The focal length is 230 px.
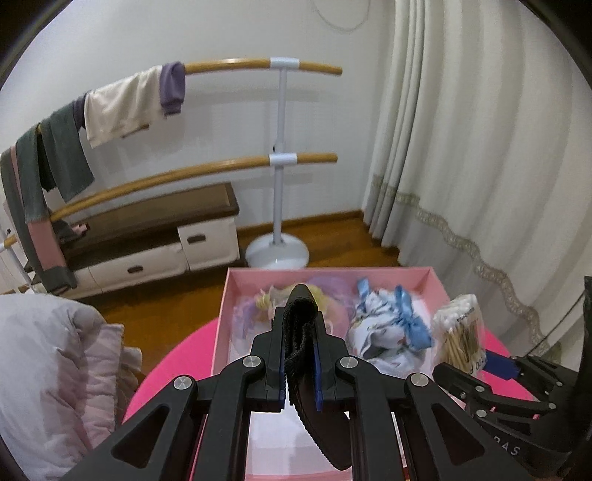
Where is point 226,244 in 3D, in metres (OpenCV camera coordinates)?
(-0.382, -0.079, 1.200)

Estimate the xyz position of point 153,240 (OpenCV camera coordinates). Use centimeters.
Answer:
(-74.3, -9.5, 102.7)

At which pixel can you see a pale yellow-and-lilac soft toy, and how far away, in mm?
[266,300], 274 mm

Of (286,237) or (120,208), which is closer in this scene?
(120,208)

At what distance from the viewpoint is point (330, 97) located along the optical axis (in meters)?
1.190

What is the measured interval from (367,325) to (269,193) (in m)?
1.389

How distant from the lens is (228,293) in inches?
11.21

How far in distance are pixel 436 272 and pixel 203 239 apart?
1327mm

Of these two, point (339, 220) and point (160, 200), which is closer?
point (160, 200)

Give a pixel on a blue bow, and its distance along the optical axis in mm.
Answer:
(404, 307), 241 mm

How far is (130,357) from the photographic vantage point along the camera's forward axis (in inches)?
21.22

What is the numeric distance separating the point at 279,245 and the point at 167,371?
1.242 metres

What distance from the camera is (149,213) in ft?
3.385

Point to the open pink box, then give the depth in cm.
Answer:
(433,276), 31.7 cm

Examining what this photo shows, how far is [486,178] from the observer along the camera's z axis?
2.610 ft

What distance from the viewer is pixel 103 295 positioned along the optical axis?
1.128m

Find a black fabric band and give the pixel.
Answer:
(318,425)

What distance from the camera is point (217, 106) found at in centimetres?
99.7

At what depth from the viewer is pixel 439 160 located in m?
1.009

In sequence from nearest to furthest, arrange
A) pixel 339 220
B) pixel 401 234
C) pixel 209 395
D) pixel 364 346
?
pixel 209 395
pixel 364 346
pixel 401 234
pixel 339 220

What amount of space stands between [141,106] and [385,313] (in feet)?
3.400
